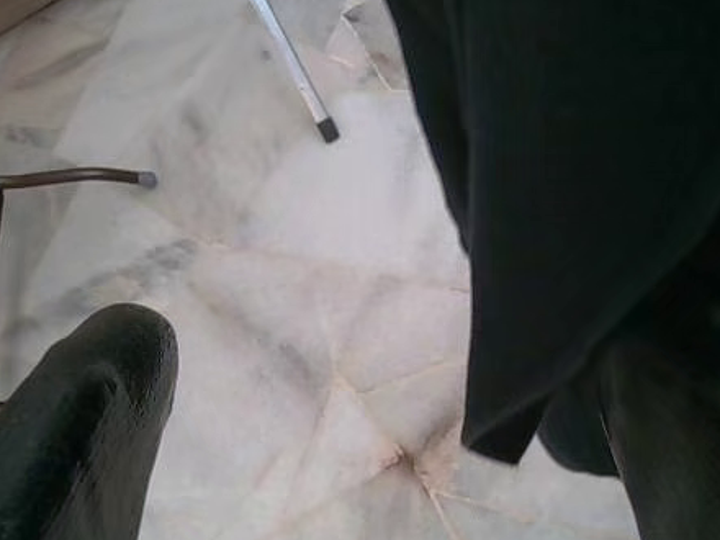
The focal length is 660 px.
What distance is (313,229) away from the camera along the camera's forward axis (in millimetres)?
893

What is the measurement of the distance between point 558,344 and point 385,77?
92.3cm

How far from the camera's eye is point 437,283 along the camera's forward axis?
79.5cm

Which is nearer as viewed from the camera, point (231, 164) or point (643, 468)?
point (643, 468)

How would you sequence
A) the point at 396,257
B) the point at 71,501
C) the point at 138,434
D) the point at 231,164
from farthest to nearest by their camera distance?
the point at 231,164 → the point at 396,257 → the point at 138,434 → the point at 71,501

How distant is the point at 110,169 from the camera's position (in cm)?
98.9

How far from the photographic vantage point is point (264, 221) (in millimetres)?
929

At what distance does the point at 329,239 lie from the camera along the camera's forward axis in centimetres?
87.7

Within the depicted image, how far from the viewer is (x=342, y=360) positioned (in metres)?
0.800

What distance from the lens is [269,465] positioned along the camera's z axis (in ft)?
2.554

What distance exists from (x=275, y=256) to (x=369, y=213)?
140mm

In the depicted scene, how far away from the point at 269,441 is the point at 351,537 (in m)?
0.155

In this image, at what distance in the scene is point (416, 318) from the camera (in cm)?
78.9

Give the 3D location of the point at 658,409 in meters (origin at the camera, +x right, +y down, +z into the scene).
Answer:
(0.035, 0.017, 0.078)

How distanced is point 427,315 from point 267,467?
10.44 inches

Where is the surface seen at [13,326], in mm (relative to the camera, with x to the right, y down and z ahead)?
(-544, 89, 1015)

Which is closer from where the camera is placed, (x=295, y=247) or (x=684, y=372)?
(x=684, y=372)

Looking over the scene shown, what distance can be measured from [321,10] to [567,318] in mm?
1082

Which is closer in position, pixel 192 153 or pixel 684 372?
pixel 684 372

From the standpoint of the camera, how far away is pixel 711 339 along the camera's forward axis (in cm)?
7.8

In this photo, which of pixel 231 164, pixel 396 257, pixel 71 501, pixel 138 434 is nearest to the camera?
pixel 71 501

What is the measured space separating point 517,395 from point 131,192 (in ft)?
3.432

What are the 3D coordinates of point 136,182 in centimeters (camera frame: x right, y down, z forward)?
(-34.3, -13.3, 101.4)
